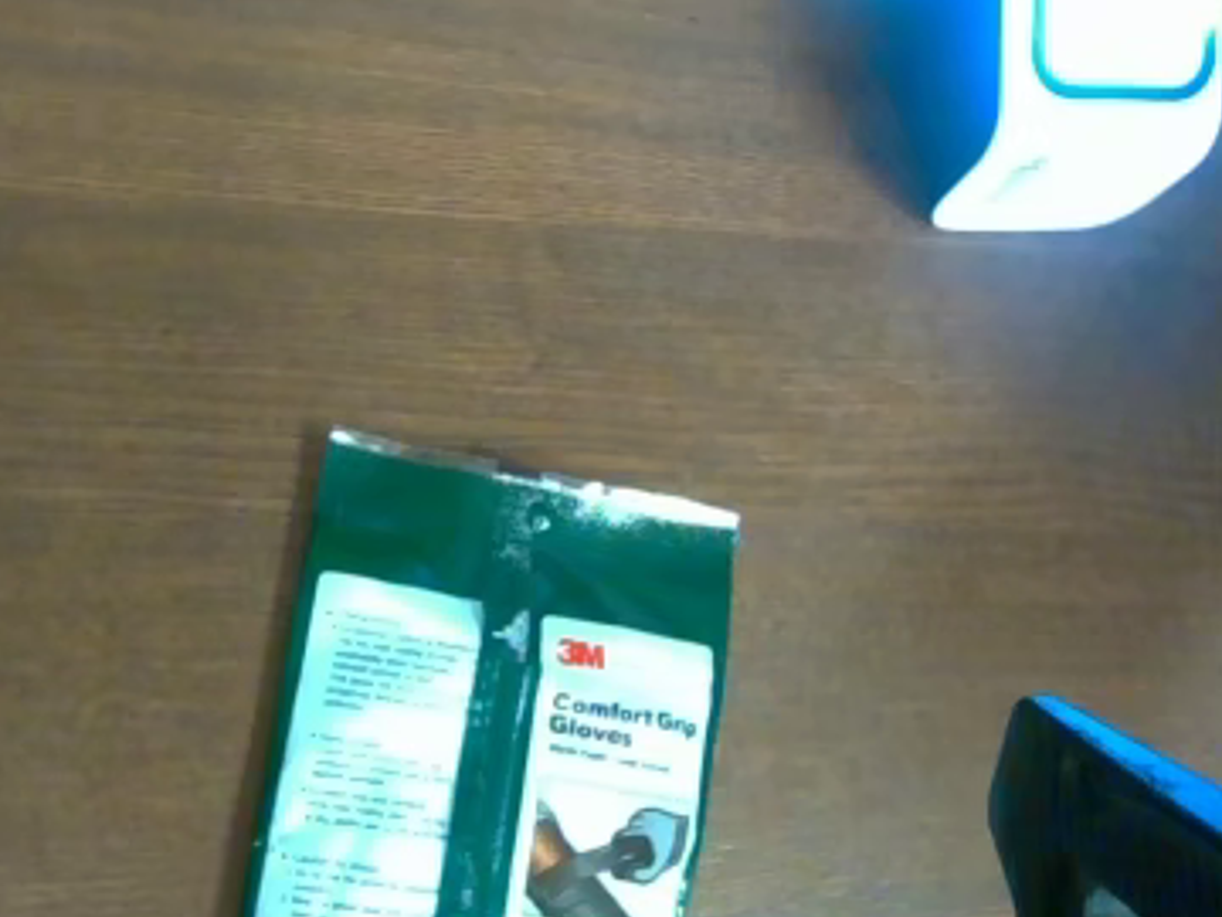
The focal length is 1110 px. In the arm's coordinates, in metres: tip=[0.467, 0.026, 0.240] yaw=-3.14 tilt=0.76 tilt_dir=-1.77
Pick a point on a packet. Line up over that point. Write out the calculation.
Packet: at (504, 680)
Spot straight below the gripper: (301, 720)
Error right in the picture ≈ 0.061 m
Error up in the picture ≈ 0.013 m
Picture right, in the arm's axes = (cos(yaw), sin(yaw)) = (cos(-3.14), sin(-3.14)) = (-1.000, -0.002)
Picture up, in the arm's axes = (-sin(yaw), cos(yaw)) = (0.002, -1.000)
Move = error right * picture right + error up * picture up = 0.061 * (-1.000, -0.002) + 0.013 * (0.002, -1.000) = (-0.061, -0.013) m
Target = tip + move = (0.467, 0.026) + (-0.061, -0.013) = (0.406, 0.013) m
Distance to move = sqrt((-0.061)^2 + (-0.013)^2) = 0.062 m
Lined up before the move (within 0.02 m)? 0.062 >= 0.02, so no
